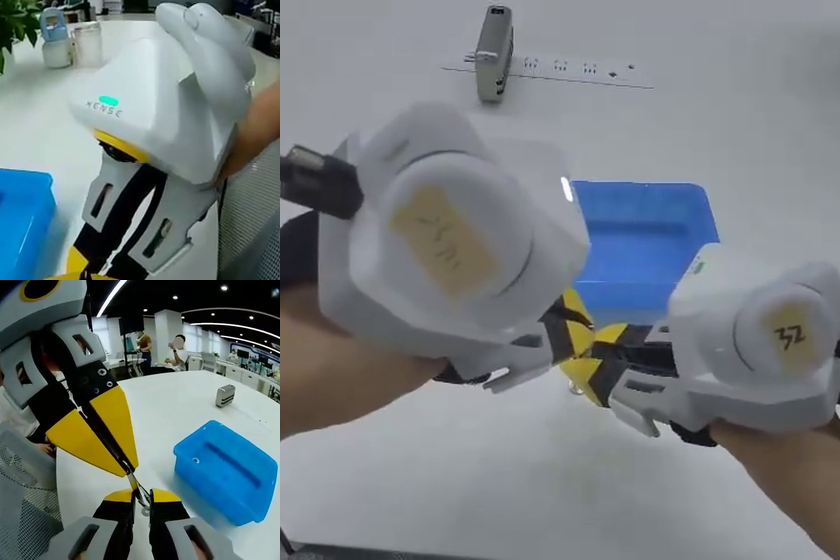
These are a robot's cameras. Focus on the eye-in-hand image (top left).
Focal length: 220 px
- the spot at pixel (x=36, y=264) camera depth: 20 centimetres
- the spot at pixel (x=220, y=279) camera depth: 21 centimetres
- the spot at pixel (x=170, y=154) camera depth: 8 centimetres
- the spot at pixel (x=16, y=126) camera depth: 41 centimetres
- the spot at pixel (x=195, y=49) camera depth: 8 centimetres
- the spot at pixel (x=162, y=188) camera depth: 13 centimetres
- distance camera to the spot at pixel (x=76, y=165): 33 centimetres
